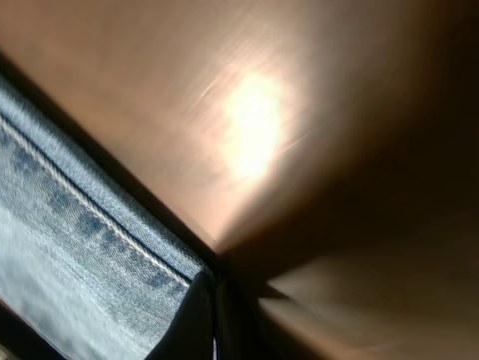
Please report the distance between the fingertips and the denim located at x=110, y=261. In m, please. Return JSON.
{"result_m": 0.038}

